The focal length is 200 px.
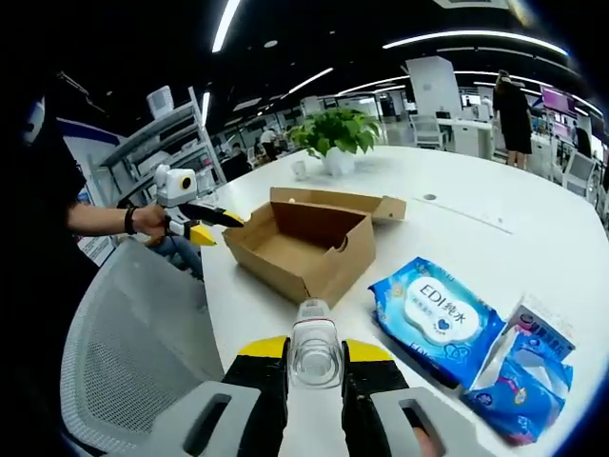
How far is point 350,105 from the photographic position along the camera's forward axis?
5.02 m

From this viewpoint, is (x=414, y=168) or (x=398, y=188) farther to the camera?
(x=414, y=168)

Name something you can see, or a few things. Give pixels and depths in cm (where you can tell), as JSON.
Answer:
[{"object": "clear bottle", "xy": [315, 347]}, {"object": "blue wipes pack", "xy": [437, 315], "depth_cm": 19.6}, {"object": "white table", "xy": [495, 248]}]

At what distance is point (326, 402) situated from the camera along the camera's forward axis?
178mm

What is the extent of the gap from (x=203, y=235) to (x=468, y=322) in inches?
15.28

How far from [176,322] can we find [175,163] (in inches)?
98.55

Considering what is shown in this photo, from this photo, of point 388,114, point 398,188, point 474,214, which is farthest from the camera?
point 388,114

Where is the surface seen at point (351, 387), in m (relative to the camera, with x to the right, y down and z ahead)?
(0.015, 0.056, 0.063)

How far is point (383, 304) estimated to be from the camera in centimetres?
23.5

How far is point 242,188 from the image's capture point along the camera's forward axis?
1175mm

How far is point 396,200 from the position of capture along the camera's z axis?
34.3cm

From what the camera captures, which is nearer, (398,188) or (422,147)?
(398,188)

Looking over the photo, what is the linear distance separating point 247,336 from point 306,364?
0.799ft

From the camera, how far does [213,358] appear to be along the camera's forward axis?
0.27 metres

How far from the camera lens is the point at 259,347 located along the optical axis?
0.09 meters

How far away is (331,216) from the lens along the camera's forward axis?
14.76 inches

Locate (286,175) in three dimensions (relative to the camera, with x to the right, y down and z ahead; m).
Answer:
(-0.153, -0.390, 1.100)

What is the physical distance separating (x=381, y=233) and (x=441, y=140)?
10.302ft
